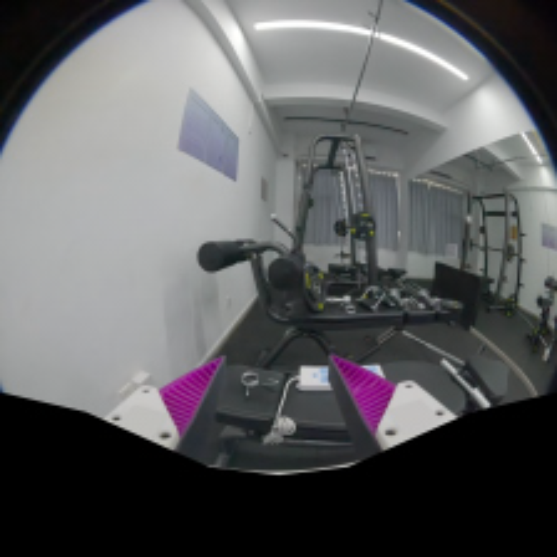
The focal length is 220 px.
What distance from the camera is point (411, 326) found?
2.217 meters

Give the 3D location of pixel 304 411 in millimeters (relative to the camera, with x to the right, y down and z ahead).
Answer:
(75, 391, 545)

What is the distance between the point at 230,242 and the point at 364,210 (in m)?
1.830

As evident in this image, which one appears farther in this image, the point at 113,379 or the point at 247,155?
the point at 247,155

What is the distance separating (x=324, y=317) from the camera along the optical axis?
1103 millimetres

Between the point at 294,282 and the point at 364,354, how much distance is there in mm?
745

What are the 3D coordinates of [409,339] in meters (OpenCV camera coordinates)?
(1.368, 0.649, 1.922)

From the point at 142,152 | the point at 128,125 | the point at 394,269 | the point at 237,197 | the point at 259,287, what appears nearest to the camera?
the point at 128,125

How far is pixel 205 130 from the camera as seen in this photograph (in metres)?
1.136

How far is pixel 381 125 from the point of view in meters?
2.849

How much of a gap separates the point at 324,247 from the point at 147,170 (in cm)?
431.2

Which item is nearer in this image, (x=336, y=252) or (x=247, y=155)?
(x=247, y=155)

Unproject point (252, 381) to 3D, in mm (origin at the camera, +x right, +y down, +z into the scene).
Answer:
(-90, 354, 678)

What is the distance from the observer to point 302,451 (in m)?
0.831

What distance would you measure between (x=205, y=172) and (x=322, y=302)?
3.671 ft

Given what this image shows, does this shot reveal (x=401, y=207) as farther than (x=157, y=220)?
Yes

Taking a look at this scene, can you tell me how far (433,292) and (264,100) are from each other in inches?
149.98

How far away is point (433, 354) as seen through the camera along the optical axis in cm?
157.0

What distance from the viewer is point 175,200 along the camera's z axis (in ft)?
3.310

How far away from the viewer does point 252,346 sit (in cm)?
187.0

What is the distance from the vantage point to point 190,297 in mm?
1280

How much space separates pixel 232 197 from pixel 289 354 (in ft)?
4.849

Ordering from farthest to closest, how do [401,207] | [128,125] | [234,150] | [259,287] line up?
[401,207]
[234,150]
[259,287]
[128,125]
